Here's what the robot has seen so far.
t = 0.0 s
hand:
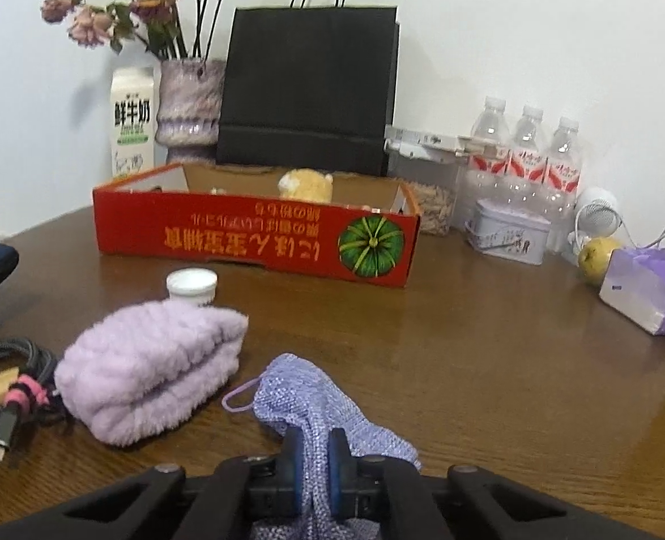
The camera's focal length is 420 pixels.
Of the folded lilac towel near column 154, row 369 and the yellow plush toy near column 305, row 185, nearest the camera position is the folded lilac towel.
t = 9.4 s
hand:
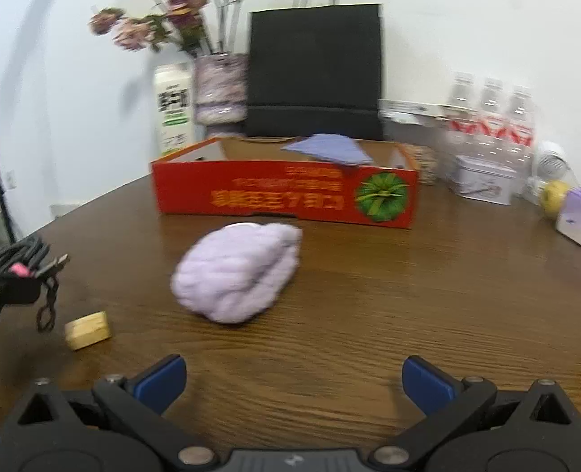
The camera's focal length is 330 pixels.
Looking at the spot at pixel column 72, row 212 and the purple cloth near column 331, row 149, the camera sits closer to the purple cloth near column 331, row 149.
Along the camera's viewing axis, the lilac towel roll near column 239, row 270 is 20.4 centimeters out.
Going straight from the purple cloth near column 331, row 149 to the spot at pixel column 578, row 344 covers 31.8 centimeters.
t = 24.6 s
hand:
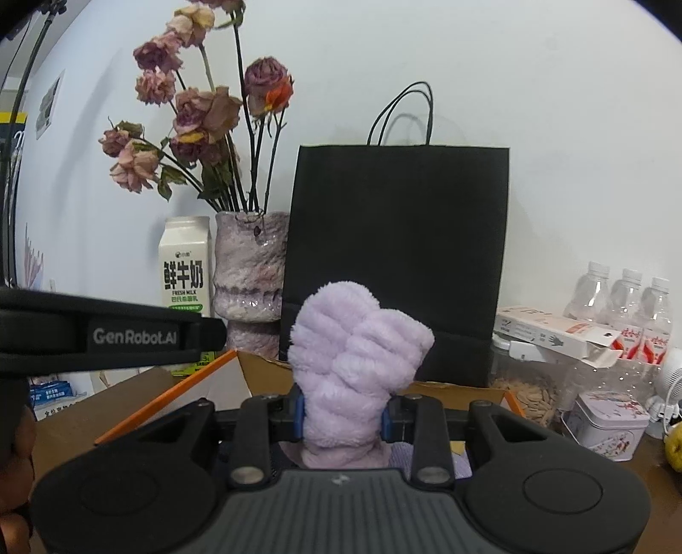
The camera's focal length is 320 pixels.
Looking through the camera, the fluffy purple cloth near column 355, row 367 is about 10.7 centimeters away.
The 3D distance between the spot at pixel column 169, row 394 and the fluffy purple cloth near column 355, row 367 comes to 22.7 centimeters.
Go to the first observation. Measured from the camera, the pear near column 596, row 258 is 47.3 centimeters away.
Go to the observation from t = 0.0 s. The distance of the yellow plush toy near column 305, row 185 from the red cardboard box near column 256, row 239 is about 8.1 centimeters.
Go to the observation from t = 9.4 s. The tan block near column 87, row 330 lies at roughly 19.1 centimeters from the camera.
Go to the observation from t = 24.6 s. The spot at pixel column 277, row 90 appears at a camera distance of 22.9 centimeters.
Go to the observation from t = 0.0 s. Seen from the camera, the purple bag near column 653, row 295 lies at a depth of 37.4 centimeters.
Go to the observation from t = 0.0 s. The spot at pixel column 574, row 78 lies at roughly 55.5 centimeters from the camera.
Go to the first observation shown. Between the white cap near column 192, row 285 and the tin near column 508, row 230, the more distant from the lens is the tin.
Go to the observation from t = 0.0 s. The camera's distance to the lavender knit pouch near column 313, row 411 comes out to 14.6 centimeters.
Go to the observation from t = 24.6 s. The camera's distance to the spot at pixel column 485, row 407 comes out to 8.6 centimeters.
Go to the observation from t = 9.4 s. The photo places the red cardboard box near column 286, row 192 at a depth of 37.7 centimeters.
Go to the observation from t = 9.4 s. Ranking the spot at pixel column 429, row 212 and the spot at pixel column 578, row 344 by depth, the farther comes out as the spot at pixel column 429, row 212.
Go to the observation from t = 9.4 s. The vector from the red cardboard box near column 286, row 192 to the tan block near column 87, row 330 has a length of 25.5 centimeters.
